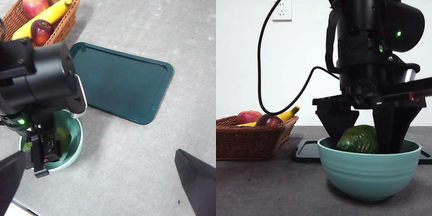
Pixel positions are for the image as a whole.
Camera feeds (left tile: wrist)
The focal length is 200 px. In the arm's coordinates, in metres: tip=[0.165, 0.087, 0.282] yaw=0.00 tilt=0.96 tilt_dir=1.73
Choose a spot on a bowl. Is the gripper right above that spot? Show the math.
Bowl: pixel (76, 144)
Going straight down, the gripper lands at: (134, 209)
Offset right in the picture ≈ -0.096 m
Offset up in the picture ≈ 0.107 m
Picture right, in the arm's axes = (cos(yaw), sin(yaw)) = (cos(0.00), sin(0.00)) = (1.000, 0.000)
Picture up, in the arm's axes = (-sin(yaw), cos(yaw)) = (0.000, 1.000)
Move = offset right × picture right + offset up × picture up = -0.096 × (1.000, 0.000) + 0.107 × (0.000, 1.000) = (-0.096, 0.107) m
New position = tip + move = (0.165, 0.087) + (-0.096, 0.107) = (0.069, 0.194) m
Length of the move = √((-0.096)² + 0.107²) = 0.144 m
Lined up (within 0.02 m)? 0.144 ≥ 0.02, so no
